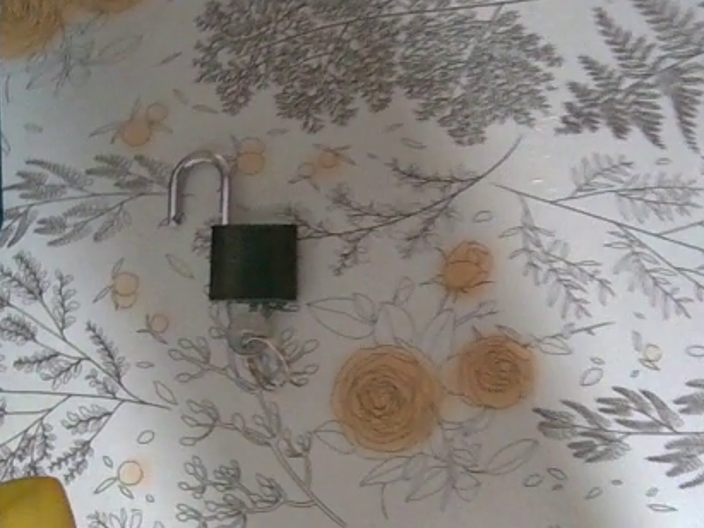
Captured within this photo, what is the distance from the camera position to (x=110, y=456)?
0.25 meters

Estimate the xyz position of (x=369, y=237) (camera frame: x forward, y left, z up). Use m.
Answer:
(0.253, -0.007, 0.010)

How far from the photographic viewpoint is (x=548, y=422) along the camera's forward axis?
23.6cm

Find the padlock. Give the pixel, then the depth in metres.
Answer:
[254,263], 0.246 metres

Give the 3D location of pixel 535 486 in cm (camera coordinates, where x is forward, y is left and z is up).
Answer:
(23.3, -6.5, -7.8)

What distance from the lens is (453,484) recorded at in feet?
0.78

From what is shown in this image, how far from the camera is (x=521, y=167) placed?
0.25m

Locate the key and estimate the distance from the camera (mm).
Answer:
[252, 340], 252 mm

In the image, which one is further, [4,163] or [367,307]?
[4,163]

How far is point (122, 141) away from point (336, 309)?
109 mm

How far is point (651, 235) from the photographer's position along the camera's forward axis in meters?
0.24

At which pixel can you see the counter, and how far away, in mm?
(667, 357), 234 mm

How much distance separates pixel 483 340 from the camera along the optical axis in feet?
0.80

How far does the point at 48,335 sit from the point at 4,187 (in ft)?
0.20

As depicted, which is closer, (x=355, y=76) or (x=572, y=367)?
(x=572, y=367)

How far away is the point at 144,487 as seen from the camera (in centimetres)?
24.9

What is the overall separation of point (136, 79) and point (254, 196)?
70mm

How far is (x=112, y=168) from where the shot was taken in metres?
0.27

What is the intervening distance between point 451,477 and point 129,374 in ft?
0.41
